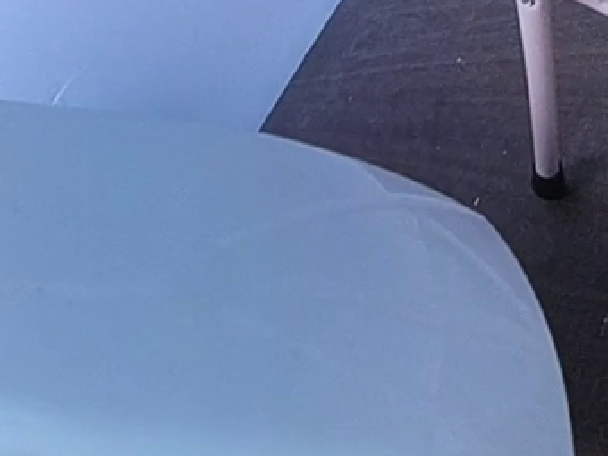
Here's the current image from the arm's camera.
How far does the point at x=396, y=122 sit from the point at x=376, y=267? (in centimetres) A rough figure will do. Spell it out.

forty-one centimetres

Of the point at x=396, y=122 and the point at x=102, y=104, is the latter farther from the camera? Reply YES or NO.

YES

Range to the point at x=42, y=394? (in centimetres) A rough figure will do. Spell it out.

seven centimetres

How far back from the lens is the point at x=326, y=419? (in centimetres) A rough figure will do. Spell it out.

eight centimetres

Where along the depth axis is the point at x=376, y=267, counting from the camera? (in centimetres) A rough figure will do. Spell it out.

ten centimetres

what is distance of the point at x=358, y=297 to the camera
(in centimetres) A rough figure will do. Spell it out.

ten centimetres

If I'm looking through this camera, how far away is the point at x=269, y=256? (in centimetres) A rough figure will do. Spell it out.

ten centimetres

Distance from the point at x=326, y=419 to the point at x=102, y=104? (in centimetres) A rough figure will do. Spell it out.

sixty-five centimetres

